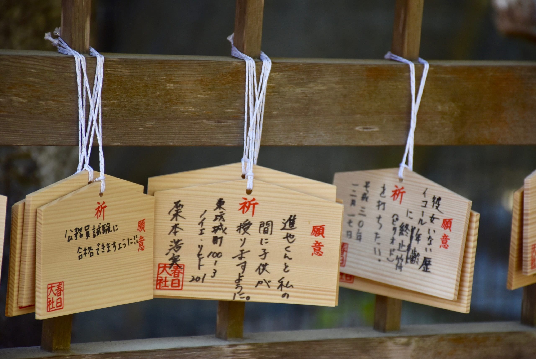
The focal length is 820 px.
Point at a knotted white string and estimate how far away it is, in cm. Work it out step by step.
Location: (81, 107)
Endpoints: (57, 28), (101, 192)
Apparent size = √((101 - 57)² + (192 - 28)²) = 170 px
Physical size ≈ 12.2 cm
Distance from the camera = focal length · physical size / apparent size = 820 · 12.2 / 170 = 58.8 cm
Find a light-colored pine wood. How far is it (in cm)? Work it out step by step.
Location: (237, 175)
Endpoints: (151, 176), (335, 186)
Apparent size = √((335 - 151)² + (186 - 176)²) = 184 px
Physical size ≈ 13.8 cm
Distance from the camera = focal length · physical size / apparent size = 820 · 13.8 / 184 = 61.5 cm
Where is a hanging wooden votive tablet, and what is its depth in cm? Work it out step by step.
Location: (246, 237)
Endpoints: (156, 228), (339, 247)
Apparent size = √((339 - 156)² + (247 - 228)²) = 184 px
Physical size ≈ 13.9 cm
Distance from the camera = focal length · physical size / apparent size = 820 · 13.9 / 184 = 61.9 cm
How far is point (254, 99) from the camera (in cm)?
63.1
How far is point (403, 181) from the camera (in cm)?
67.7
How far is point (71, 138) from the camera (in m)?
0.599
